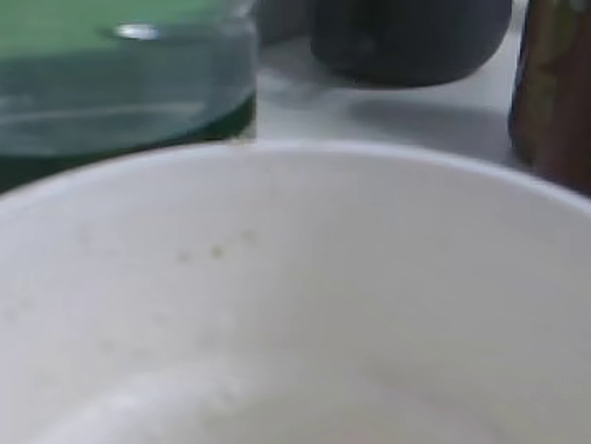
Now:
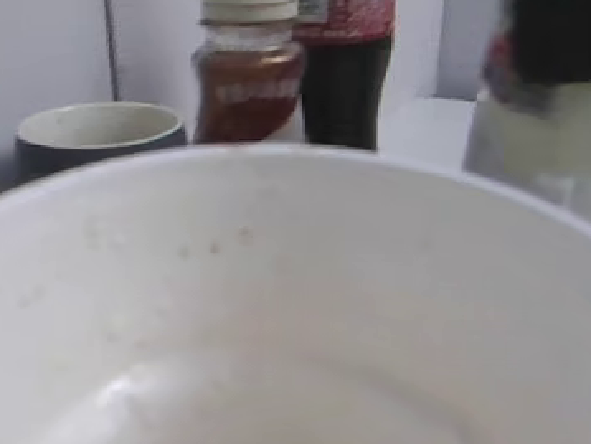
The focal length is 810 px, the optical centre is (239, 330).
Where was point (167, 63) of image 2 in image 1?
out of view
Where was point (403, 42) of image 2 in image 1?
out of view
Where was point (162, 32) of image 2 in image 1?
out of view
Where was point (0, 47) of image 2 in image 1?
out of view
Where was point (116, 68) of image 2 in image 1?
out of view
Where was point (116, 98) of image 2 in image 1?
out of view
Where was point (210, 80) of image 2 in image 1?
out of view
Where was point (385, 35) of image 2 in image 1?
out of view
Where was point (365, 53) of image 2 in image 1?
out of view
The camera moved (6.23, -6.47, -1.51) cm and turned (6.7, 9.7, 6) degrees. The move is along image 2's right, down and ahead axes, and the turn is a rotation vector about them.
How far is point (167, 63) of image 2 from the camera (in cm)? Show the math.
Match in image 1: out of view, so can't triangulate
Estimated depth ≈ 47.7 cm
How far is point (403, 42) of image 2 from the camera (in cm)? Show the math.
Match in image 1: out of view, so can't triangulate
Estimated depth ≈ 67.9 cm
